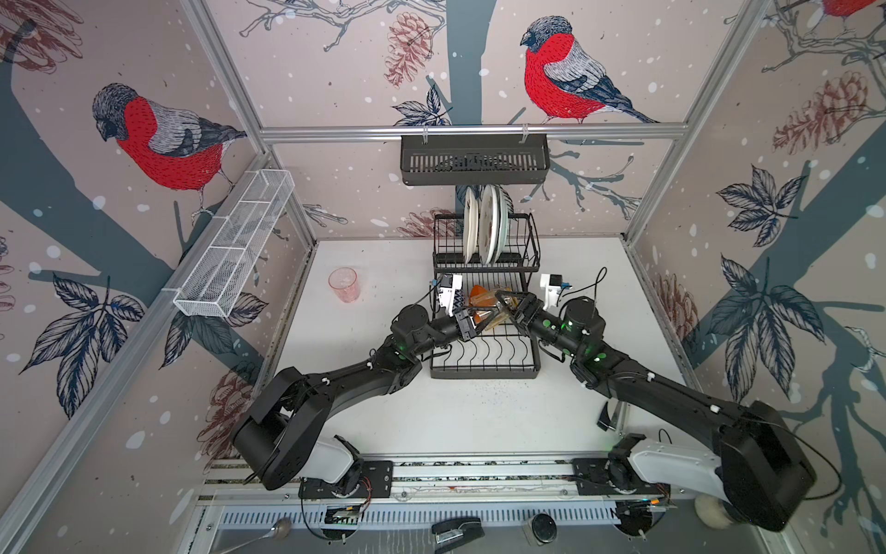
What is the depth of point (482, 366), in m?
0.894
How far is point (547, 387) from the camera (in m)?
0.884
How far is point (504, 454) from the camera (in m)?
0.799
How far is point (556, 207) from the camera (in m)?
1.179
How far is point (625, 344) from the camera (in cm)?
96.2
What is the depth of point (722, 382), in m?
0.846
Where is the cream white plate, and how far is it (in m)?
(470, 210), 0.762 m
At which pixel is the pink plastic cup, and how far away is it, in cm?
(345, 282), 102.1 cm
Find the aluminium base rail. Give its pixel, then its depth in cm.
(516, 487), 73.8 cm
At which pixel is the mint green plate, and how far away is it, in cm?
(497, 205), 76.8 cm
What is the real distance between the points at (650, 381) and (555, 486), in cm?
37.0
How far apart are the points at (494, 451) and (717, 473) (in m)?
0.451
